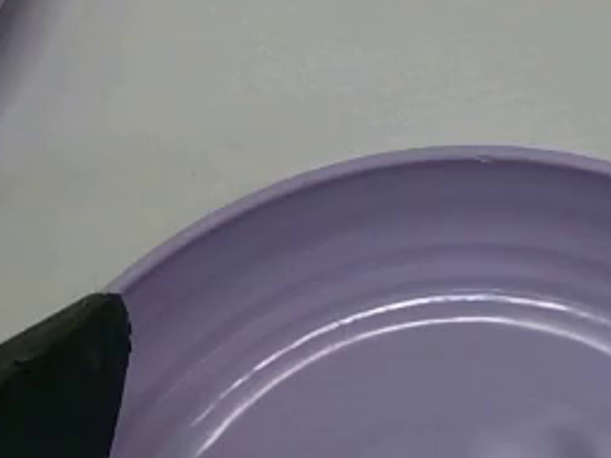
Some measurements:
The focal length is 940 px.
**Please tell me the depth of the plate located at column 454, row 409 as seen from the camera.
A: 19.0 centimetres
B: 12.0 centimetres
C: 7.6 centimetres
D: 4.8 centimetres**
A

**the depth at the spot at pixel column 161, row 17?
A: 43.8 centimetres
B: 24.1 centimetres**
B

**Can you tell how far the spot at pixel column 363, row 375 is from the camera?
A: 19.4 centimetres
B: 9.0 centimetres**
A

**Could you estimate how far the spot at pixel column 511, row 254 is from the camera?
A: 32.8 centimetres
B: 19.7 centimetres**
B

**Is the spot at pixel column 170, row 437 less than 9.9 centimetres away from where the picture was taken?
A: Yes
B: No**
B

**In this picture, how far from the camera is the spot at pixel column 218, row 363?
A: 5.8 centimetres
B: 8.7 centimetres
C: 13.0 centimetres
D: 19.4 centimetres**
D

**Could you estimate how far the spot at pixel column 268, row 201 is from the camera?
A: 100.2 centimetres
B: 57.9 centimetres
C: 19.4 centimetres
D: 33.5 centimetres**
C

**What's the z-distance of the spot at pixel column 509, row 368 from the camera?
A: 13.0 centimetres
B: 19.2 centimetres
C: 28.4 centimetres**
B

